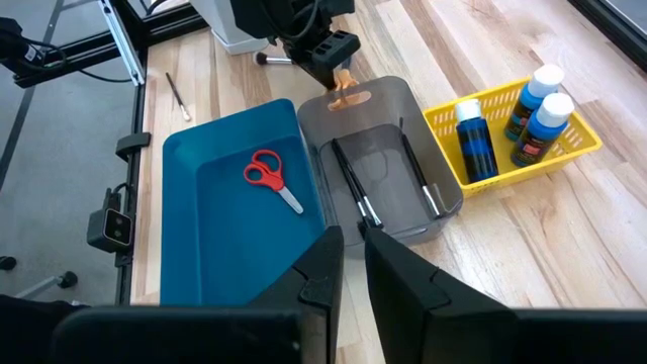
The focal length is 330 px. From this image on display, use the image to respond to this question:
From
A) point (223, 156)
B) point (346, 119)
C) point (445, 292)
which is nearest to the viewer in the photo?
point (445, 292)

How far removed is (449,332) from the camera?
0.164ft

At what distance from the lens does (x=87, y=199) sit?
65.66 inches

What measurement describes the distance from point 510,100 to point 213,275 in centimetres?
43.1

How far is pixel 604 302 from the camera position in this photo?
0.318m

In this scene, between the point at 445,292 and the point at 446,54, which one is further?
the point at 446,54

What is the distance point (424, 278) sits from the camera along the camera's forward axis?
0.069 metres

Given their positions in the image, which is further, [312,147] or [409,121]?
[312,147]

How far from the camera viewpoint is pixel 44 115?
2.093 metres

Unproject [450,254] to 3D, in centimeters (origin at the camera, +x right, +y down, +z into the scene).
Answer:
(14.3, 7.9, 36.8)

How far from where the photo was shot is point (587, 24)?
1.579ft

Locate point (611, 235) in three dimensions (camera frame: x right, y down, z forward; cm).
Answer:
(30.5, 5.4, 34.5)

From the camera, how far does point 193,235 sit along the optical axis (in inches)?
17.23

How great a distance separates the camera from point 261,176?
471 millimetres

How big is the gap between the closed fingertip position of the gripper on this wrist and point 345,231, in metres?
0.296

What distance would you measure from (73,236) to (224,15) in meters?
1.569

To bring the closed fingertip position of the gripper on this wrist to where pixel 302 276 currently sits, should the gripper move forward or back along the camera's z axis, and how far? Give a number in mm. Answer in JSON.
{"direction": "back", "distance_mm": 39}

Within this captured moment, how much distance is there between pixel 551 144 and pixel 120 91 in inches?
92.17

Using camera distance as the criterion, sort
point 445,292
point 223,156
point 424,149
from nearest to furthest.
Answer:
point 445,292
point 424,149
point 223,156

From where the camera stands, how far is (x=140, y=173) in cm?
51.5

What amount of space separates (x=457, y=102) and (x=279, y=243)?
27.7 centimetres

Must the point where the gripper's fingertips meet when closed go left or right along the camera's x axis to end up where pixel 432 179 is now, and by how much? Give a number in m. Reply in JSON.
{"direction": "right", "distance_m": 0.119}

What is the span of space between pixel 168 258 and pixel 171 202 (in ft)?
0.264

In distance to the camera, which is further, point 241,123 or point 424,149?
point 241,123

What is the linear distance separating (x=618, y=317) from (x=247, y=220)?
16.86 inches

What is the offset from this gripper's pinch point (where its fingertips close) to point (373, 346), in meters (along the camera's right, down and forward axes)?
(0.041, 0.150, 0.230)

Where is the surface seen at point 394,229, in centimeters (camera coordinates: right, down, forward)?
(8.5, 5.4, 39.2)
